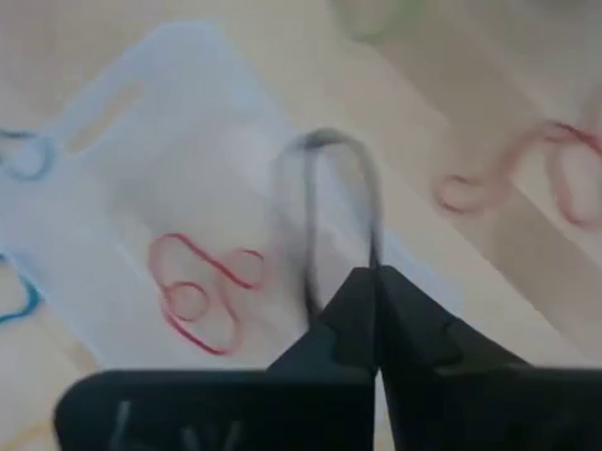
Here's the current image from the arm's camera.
### Give me the range from the camera to the spot at pixel column 425, row 197. Use a full sentence.
The distance from the camera to the spot at pixel column 425, row 197 comes out to 10.1 inches.

### Give me the range from the camera to the spot at pixel column 356, row 159. Use a full sentence.
The distance from the camera to the spot at pixel column 356, row 159 comes out to 10.2 inches.

### Give me the range from the camera to the spot at pixel column 213, row 124. Use a full sentence.
The distance from the camera to the spot at pixel column 213, row 124 comes out to 10.4 inches.

### Give me the range from the camera to the spot at pixel column 0, row 253. Use a full sentence.
The distance from the camera to the spot at pixel column 0, row 253 comes out to 10.5 inches.

### Give me the range from the camera to the spot at pixel column 586, row 208. Use a full sentence.
The distance from the camera to the spot at pixel column 586, row 208 comes out to 9.9 inches.

### Give me the range from the camera to the spot at pixel column 592, row 79. Use a full sentence.
The distance from the camera to the spot at pixel column 592, row 79 comes out to 10.0 inches.

### Let me know the depth of the spot at pixel column 316, row 98. Use a full sentence.
The camera is separated from the spot at pixel column 316, row 98 by 10.3 inches.

